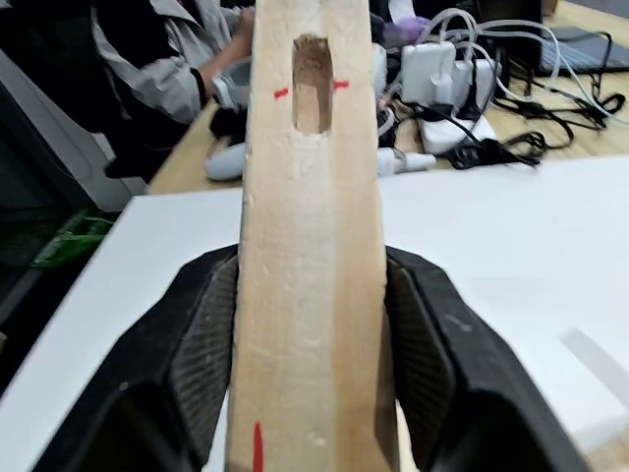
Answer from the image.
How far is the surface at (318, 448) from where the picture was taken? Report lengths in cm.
I'd estimate 6.7 cm.
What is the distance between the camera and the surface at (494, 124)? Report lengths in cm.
49.1 cm or so.
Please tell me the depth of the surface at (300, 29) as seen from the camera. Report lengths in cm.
I'd estimate 9.8 cm.
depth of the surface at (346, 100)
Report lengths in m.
The surface at (346, 100) sits about 0.092 m away.
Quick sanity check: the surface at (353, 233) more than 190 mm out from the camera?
no
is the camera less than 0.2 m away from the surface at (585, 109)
no
